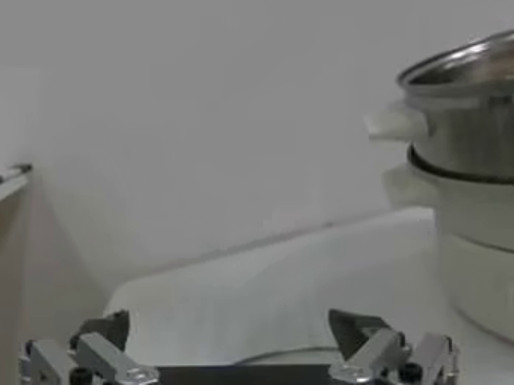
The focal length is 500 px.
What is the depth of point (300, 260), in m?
0.67
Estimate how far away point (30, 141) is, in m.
0.75
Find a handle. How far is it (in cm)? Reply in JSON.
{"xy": [399, 123], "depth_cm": 40.8}
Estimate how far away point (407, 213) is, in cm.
69.9
